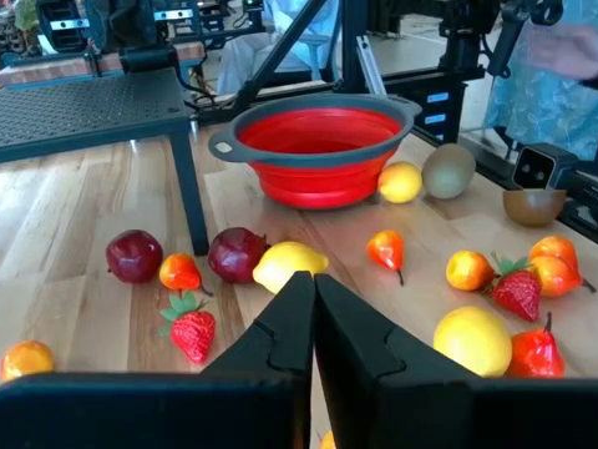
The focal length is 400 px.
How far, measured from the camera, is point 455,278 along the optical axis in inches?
12.98

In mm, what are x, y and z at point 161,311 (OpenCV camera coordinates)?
(-113, 71, 324)

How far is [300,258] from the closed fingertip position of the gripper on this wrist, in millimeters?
207

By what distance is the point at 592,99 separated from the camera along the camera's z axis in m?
2.068

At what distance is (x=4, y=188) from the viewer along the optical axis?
551 millimetres

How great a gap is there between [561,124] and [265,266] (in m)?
2.470

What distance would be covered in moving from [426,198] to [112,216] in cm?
36.3

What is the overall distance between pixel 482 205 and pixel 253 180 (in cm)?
27.1

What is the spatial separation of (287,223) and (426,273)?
0.151m

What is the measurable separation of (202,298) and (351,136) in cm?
29.3

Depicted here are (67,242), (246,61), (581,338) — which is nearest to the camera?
(581,338)

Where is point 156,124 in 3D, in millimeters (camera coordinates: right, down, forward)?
(-113, -79, 312)

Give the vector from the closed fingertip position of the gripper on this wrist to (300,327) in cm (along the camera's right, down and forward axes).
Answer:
(-0.4, -0.1, -3.6)

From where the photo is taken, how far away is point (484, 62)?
0.830 m

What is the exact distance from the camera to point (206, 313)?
297mm

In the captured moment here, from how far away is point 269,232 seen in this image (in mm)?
418

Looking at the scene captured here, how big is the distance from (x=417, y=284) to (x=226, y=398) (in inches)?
12.79

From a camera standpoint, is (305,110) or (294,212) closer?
(294,212)

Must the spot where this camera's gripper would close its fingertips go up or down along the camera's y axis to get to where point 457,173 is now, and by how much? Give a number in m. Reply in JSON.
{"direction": "up", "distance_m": 0.072}

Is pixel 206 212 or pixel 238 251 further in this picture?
pixel 206 212

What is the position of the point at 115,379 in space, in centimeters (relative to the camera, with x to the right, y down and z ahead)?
(-1.7, 1.4, 3.5)

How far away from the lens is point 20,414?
0.110ft

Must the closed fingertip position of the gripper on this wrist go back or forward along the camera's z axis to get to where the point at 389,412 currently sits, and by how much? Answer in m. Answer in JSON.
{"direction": "back", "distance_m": 0.055}

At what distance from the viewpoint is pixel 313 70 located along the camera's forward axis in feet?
7.009

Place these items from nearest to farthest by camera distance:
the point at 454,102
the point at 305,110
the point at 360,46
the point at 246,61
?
the point at 305,110 < the point at 360,46 < the point at 454,102 < the point at 246,61

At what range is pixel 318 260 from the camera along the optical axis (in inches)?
12.77
